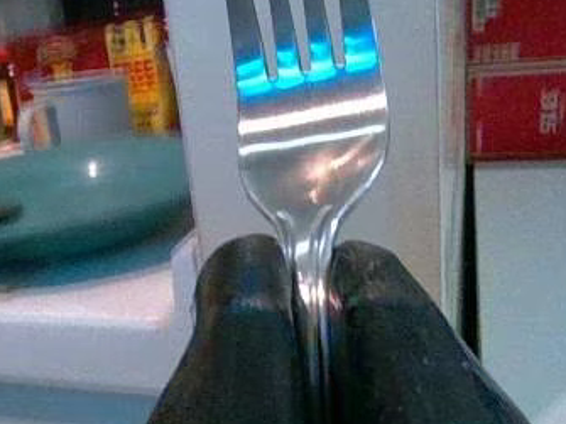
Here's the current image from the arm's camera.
Can you tell how far the spot at pixel <423, 139> is from the camera, in millimetres? A rough figure will do.

224

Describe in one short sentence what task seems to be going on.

The gripper is holding up a metal fork, perhaps to move it somewhere.

How much is the distance from the spot at pixel <423, 139> to the spot at pixel <504, 217>, in millimetres? A rough figure will do.

390

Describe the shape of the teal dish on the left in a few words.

Wide, round and shallow

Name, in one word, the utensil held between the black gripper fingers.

Fork

